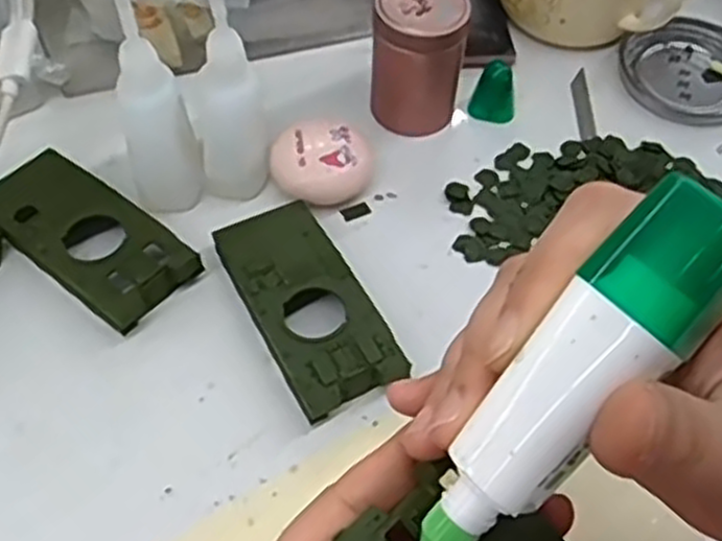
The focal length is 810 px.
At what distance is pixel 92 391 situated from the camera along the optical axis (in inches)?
13.33

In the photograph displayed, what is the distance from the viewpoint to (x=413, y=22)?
378 mm

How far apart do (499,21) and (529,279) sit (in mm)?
330

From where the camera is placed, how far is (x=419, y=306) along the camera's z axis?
1.203 feet

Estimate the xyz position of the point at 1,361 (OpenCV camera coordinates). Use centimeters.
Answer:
(-15.0, 3.9, 34.7)

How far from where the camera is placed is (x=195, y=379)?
0.343m

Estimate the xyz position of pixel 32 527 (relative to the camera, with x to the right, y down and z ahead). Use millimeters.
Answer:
(-122, 97, 306)

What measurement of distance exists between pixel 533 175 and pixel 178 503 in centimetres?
23.0

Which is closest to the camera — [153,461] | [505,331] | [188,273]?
[505,331]

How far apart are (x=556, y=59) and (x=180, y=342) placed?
26.3cm

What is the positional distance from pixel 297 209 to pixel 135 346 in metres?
0.095

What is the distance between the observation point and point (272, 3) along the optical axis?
0.431m

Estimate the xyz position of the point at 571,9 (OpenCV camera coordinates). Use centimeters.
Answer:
(11.4, -14.0, 44.3)

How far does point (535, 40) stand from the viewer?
46.6cm

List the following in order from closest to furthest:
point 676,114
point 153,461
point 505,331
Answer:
point 505,331 < point 153,461 < point 676,114

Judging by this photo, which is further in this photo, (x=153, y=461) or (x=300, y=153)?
(x=300, y=153)

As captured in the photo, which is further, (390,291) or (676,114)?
(676,114)

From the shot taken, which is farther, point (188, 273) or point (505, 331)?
point (188, 273)

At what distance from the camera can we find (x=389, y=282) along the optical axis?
374 millimetres

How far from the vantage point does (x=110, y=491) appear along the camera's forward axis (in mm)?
313

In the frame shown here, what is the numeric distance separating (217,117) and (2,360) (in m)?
0.138

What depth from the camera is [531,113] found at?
1.439 ft

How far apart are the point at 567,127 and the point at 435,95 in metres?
0.077
